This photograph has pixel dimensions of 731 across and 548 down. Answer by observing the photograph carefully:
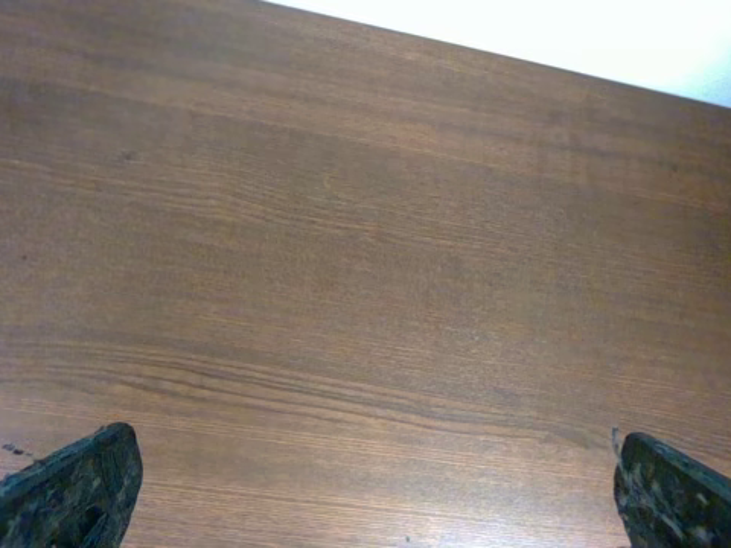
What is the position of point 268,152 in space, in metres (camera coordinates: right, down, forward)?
(-0.095, -0.119, 0.490)

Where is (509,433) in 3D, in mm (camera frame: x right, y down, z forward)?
(134, 147, 452)

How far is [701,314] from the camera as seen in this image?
0.517 meters

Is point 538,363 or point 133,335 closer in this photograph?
point 133,335

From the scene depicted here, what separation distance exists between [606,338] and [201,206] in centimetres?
41.9

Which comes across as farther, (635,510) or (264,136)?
(264,136)

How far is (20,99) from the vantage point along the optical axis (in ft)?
1.534

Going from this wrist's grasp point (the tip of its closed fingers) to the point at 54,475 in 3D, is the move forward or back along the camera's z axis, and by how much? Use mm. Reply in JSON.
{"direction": "back", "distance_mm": 21}

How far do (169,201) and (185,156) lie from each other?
0.160ft

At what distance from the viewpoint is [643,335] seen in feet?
1.640

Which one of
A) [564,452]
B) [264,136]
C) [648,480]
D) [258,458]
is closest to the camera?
[648,480]

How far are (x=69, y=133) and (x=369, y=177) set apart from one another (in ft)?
0.930

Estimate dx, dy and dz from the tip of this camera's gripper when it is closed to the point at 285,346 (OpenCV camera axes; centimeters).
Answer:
(-7.4, 3.0, 34.9)

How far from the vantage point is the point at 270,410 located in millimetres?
427

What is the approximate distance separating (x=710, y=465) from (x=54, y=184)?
678 mm

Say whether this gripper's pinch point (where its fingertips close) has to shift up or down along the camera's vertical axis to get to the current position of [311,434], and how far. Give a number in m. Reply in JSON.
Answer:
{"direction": "down", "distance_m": 0.103}

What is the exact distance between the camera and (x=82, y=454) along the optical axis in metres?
0.081

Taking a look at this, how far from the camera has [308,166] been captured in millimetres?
494

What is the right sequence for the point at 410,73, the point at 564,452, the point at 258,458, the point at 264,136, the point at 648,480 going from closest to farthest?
the point at 648,480 < the point at 258,458 < the point at 564,452 < the point at 264,136 < the point at 410,73

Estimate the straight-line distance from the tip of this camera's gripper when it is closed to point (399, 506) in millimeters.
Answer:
367

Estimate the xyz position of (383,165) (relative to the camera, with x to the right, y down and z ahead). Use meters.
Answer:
(0.019, -0.112, 0.506)

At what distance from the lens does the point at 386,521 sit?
1.369 ft

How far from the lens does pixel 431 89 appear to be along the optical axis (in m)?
0.540

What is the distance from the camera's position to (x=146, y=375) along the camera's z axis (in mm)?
420

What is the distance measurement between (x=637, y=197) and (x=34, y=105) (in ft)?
2.051

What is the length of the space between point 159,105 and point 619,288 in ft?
1.648

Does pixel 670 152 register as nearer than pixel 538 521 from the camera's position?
No
